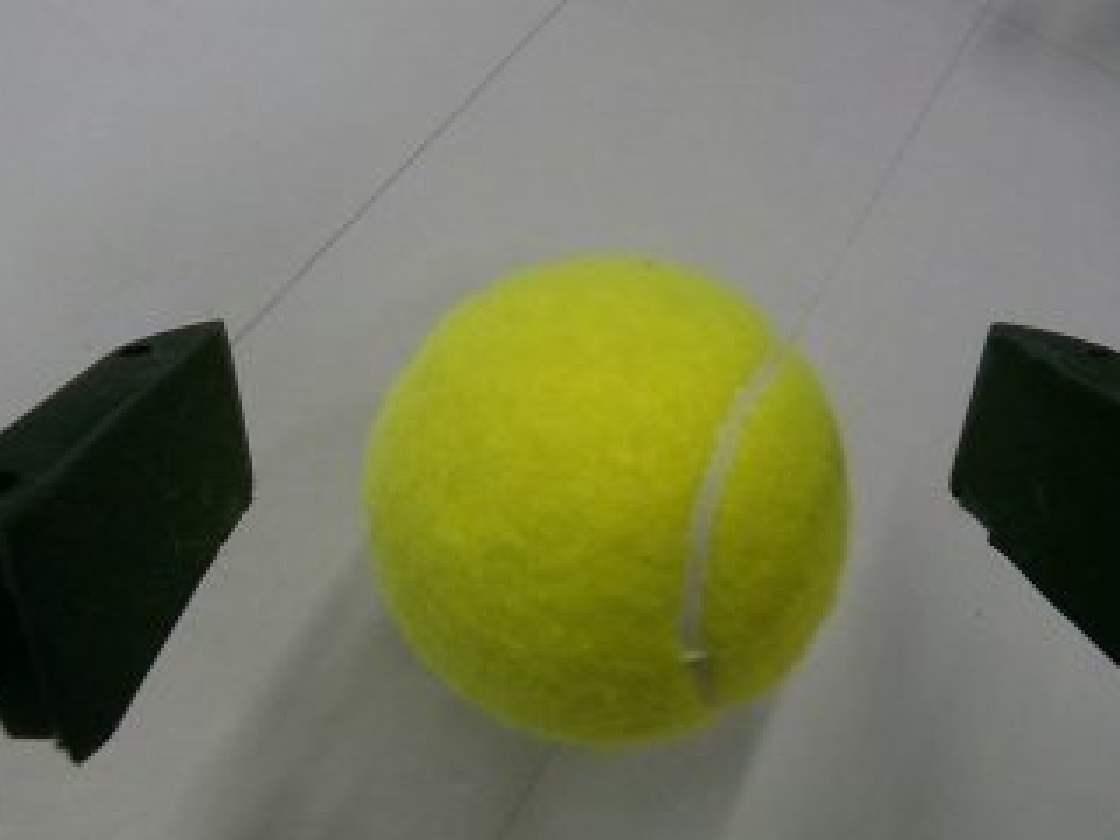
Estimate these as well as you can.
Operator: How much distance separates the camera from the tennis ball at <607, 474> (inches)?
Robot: 3.1
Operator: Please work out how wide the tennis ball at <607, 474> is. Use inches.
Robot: 2.3
